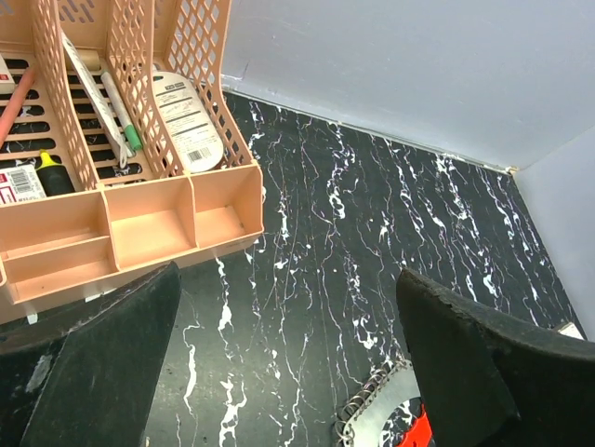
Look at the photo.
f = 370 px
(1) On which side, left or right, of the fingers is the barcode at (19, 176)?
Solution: Hmm, left.
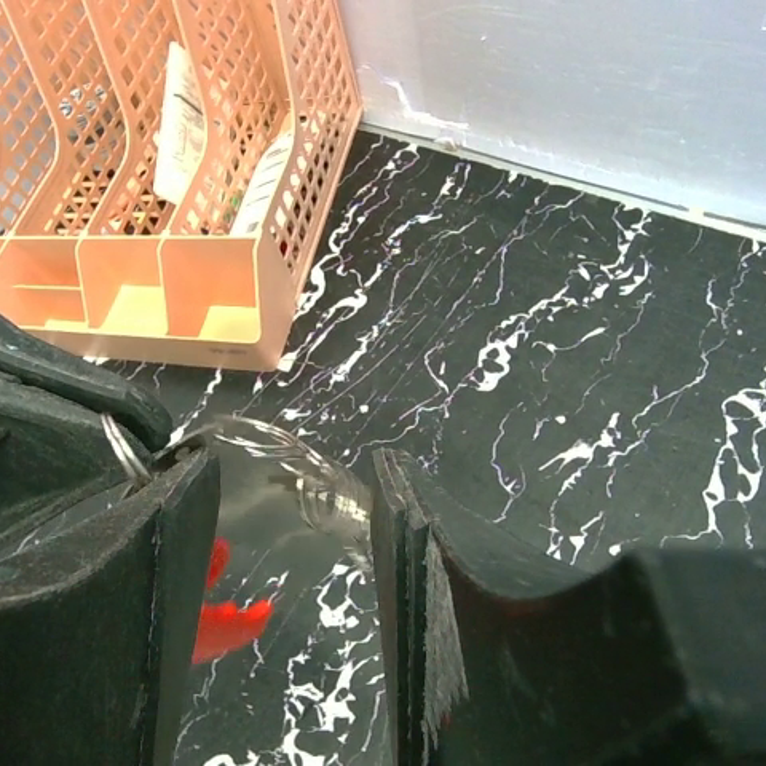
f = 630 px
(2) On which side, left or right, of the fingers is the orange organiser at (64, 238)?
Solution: Hmm, left.
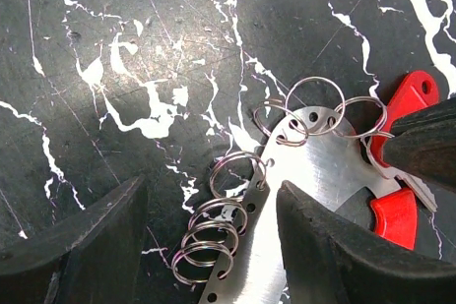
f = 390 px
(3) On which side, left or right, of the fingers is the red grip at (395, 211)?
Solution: Hmm, right.
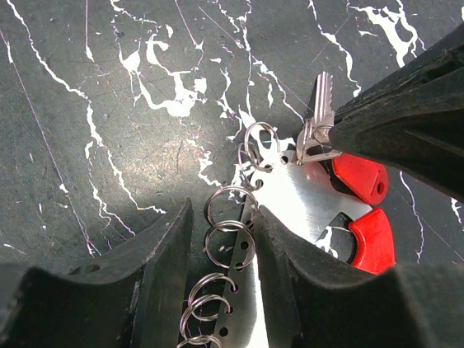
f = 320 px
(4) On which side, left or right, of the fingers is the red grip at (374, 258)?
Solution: Hmm, right.
